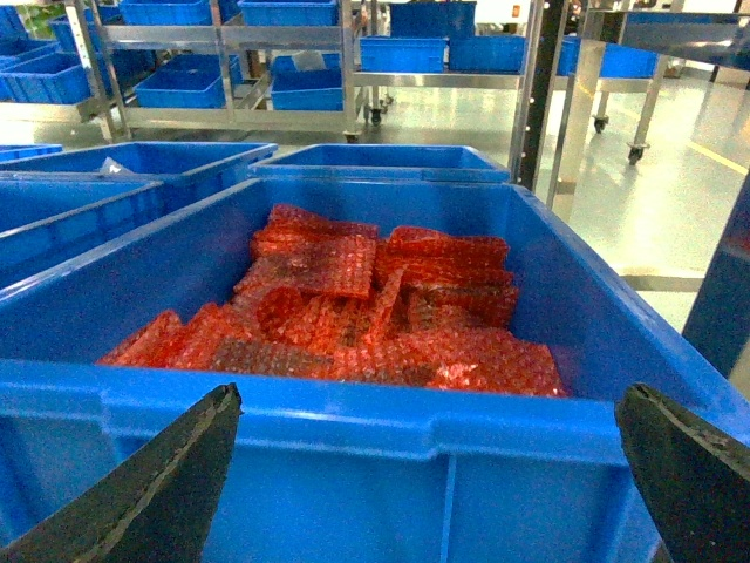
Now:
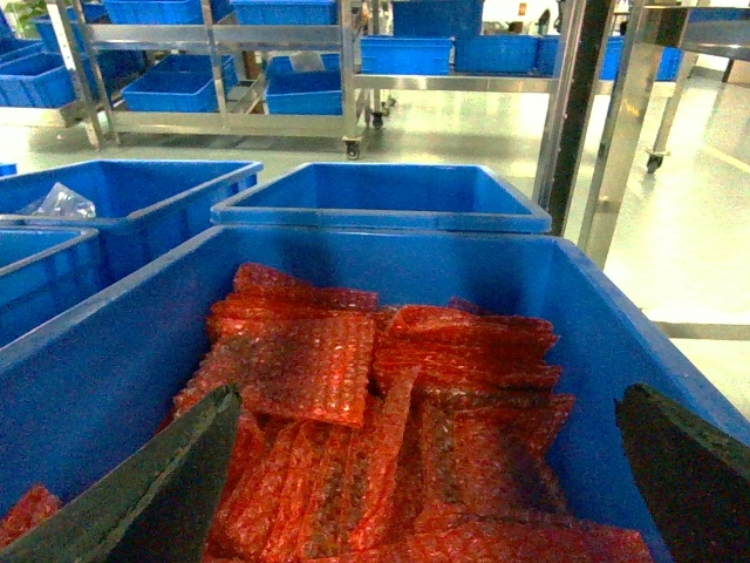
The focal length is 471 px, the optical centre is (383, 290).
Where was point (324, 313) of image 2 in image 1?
[338, 237]
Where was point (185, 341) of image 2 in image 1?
[237, 254]
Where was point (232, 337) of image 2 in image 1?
[271, 253]
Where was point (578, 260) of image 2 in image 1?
[528, 199]
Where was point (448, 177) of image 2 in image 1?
[436, 155]
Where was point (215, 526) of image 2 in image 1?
[277, 334]
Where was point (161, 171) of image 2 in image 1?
[188, 152]
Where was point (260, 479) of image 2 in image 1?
[302, 316]
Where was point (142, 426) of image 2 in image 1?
[213, 302]
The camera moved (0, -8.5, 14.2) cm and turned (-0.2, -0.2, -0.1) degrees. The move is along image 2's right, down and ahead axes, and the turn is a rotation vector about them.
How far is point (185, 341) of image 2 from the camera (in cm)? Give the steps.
In image 1: (237, 254)
Lens distortion: small
Without the rotation = (237, 254) rotated by (0.2, 0.2, 0.1) degrees = (239, 252)
Parallax in y = 252 - 341 = -89 px
Pixels from centre = 252 - 290 = -38 px
Depth = (focal length × move down - pixels from centre × move ahead) / parallax = (471 × (-8.5) - (-38) × 14.2) / (-89) = (-4003.5 - (-539.6)) / (-89) = -3463.9 / (-89) = 38.9 cm
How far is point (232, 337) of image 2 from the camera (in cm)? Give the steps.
In image 1: (271, 253)
Lens distortion: small
Without the rotation = (271, 253) rotated by (0.2, 0.2, 0.1) degrees = (273, 251)
Parallax in y = 251 - 337 = -86 px
Pixels from centre = 251 - 290 = -39 px
Depth = (focal length × move down - pixels from centre × move ahead) / parallax = (471 × (-8.5) - (-39) × 14.2) / (-86) = (-4003.5 - (-553.8)) / (-86) = -3449.7 / (-86) = 40.1 cm
